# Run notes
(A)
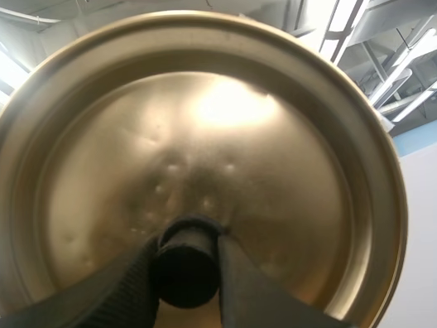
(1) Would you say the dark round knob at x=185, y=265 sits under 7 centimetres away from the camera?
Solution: No
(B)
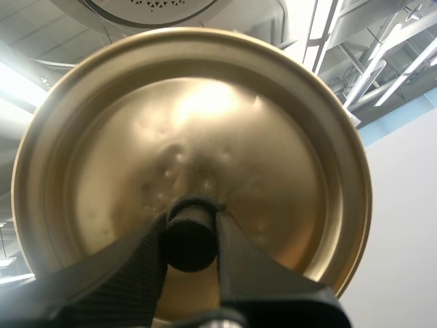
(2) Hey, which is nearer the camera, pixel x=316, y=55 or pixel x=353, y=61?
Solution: pixel x=316, y=55
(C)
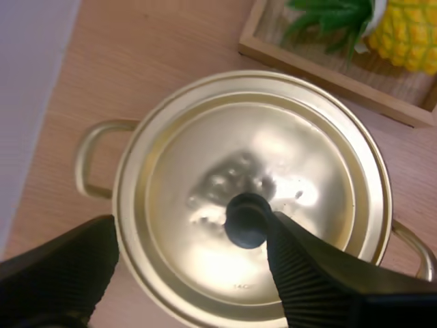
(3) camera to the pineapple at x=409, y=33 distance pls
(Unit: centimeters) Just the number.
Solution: 15.9
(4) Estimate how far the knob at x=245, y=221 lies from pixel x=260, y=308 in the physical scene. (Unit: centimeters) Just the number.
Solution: 7.8
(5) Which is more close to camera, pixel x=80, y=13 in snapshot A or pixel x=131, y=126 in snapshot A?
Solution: pixel x=131, y=126 in snapshot A
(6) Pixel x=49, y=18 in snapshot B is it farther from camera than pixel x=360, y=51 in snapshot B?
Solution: No
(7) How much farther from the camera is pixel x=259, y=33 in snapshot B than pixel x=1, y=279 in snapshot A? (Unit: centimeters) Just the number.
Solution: 184.7
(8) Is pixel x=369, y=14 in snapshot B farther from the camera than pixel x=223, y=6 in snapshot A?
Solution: Yes
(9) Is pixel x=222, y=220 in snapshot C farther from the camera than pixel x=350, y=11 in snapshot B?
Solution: No
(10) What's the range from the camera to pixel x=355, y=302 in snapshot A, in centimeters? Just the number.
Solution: 14.2
